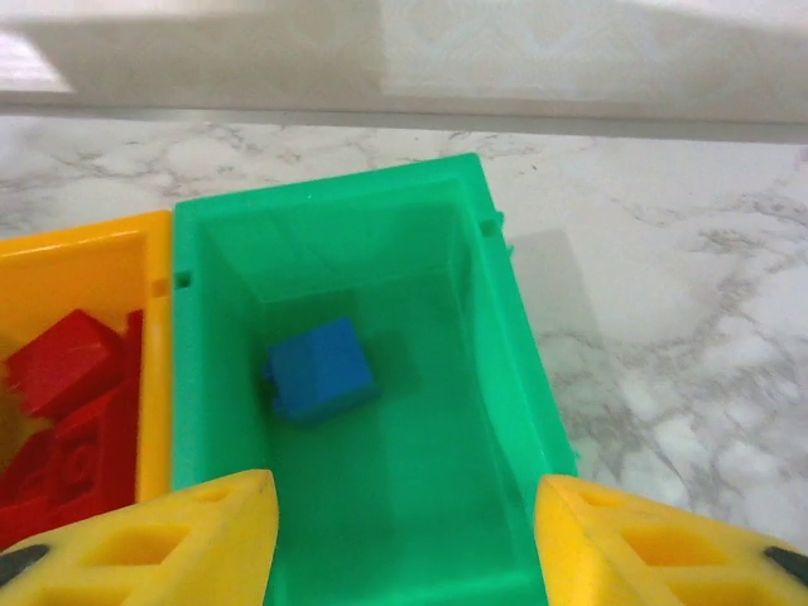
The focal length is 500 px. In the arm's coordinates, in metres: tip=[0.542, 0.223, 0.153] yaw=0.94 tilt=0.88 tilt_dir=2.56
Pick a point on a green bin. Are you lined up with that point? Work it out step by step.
Green bin: pixel (408, 493)
Where the gripper would land if lowered vertically: (425, 526)
Gap right in the picture ≈ -0.007 m
Gap up in the picture ≈ 0.013 m
Picture right, in the arm's axes = (cos(yaw), sin(yaw)) = (cos(0.94), sin(0.94)) = (0.590, 0.808)
Picture up, in the arm's axes = (-sin(yaw), cos(yaw)) = (-0.808, 0.590)
Move = gap right × picture right + gap up × picture up = -0.007 × (0.590, 0.808) + 0.013 × (-0.808, 0.590) = (-0.015, 0.002) m
Goal = tip + move = (0.542, 0.223) + (-0.015, 0.002) = (0.527, 0.225) m
Length of the move = √((-0.015)² + 0.002²) = 0.015 m
Lined up (within 0.02 m)? 0.015 < 0.02, so yes
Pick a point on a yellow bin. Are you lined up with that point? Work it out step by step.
Yellow bin: pixel (107, 270)
Where the gripper would land if lowered vertically: (425, 526)
Gap right in the picture ≈ -0.128 m
Gap up in the picture ≈ 0.094 m
Picture right, in the arm's axes = (cos(yaw), sin(yaw)) = (cos(0.94), sin(0.94)) = (0.590, 0.808)
Picture up, in the arm's axes = (-sin(yaw), cos(yaw)) = (-0.808, 0.590)
Move = gap right × picture right + gap up × picture up = -0.128 × (0.590, 0.808) + 0.094 × (-0.808, 0.590) = (-0.151, -0.048) m
Goal = tip + move = (0.542, 0.223) + (-0.151, -0.048) = (0.391, 0.175) m
Length of the move = √((-0.151)² + (-0.048)²) = 0.158 m
Lined up (within 0.02 m)? 0.158 ≥ 0.02, so no
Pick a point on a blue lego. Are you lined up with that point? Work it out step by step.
Blue lego: pixel (318, 369)
Where the gripper would land if lowered vertically: (425, 526)
Gap right in the picture ≈ -0.043 m
Gap up in the picture ≈ 0.059 m
Picture right, in the arm's axes = (cos(yaw), sin(yaw)) = (cos(0.94), sin(0.94)) = (0.590, 0.808)
Picture up, in the arm's axes = (-sin(yaw), cos(yaw)) = (-0.808, 0.590)
Move = gap right × picture right + gap up × picture up = -0.043 × (0.590, 0.808) + 0.059 × (-0.808, 0.590) = (-0.073, 0.000) m
Goal = tip + move = (0.542, 0.223) + (-0.073, 0.000) = (0.469, 0.223) m
Length of the move = √((-0.073)² + 0.000²) = 0.073 m
Lined up (within 0.02 m)? 0.073 ≥ 0.02, so no
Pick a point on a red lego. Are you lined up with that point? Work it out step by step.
Red lego: pixel (71, 362)
Where the gripper would land if lowered vertically: (425, 526)
Gap right in the picture ≈ -0.153 m
Gap up in the picture ≈ 0.063 m
Picture right, in the arm's axes = (cos(yaw), sin(yaw)) = (cos(0.94), sin(0.94)) = (0.590, 0.808)
Picture up, in the arm's axes = (-sin(yaw), cos(yaw)) = (-0.808, 0.590)
Move = gap right × picture right + gap up × picture up = -0.153 × (0.590, 0.808) + 0.063 × (-0.808, 0.590) = (-0.141, -0.086) m
Goal = tip + move = (0.542, 0.223) + (-0.141, -0.086) = (0.401, 0.137) m
Length of the move = √((-0.141)² + (-0.086)²) = 0.165 m
Lined up (within 0.02 m)? 0.165 ≥ 0.02, so no
